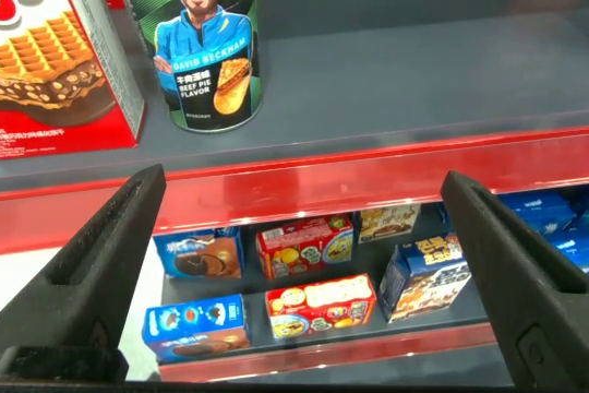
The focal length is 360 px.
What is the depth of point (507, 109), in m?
0.233
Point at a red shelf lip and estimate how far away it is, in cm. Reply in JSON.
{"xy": [419, 343], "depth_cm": 55.7}
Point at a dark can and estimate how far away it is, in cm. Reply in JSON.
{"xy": [199, 32], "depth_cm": 18.7}
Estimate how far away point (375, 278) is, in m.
0.601
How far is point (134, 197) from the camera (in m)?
0.105
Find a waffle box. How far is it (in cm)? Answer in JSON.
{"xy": [31, 81], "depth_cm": 18.9}
